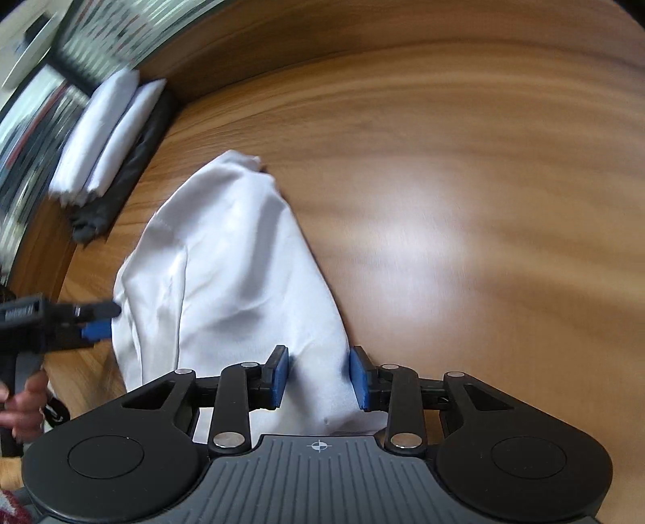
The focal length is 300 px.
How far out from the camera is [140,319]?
0.190 meters

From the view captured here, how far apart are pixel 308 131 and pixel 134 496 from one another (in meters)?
0.282

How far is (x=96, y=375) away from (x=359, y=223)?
357 millimetres

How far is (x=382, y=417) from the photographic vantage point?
13.0cm

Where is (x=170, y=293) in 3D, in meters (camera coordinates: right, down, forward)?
(-0.107, 0.008, 0.191)

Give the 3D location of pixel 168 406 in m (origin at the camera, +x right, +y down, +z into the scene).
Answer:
(-0.039, 0.032, 0.064)

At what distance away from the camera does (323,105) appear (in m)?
0.260

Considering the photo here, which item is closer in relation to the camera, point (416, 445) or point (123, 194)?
point (416, 445)

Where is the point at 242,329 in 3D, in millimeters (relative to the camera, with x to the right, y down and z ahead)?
(-46, 27, 163)

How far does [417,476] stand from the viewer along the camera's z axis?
0.152 feet

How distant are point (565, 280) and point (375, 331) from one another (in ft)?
0.380

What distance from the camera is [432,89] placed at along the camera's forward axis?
0.694 feet

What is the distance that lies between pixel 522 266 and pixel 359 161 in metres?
0.139

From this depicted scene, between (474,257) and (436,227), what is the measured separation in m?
0.030

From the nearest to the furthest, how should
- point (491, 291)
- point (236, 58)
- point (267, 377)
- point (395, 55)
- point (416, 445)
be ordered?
point (416, 445) → point (267, 377) → point (491, 291) → point (395, 55) → point (236, 58)

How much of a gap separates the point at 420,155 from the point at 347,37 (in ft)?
0.729

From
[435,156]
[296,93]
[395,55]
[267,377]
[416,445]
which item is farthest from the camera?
[296,93]

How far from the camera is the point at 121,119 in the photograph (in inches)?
14.60

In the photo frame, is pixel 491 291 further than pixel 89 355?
No

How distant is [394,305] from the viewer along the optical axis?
16.8 cm

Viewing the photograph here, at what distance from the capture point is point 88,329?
0.205 meters

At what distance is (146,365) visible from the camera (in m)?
0.178

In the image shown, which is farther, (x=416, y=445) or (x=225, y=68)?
(x=225, y=68)
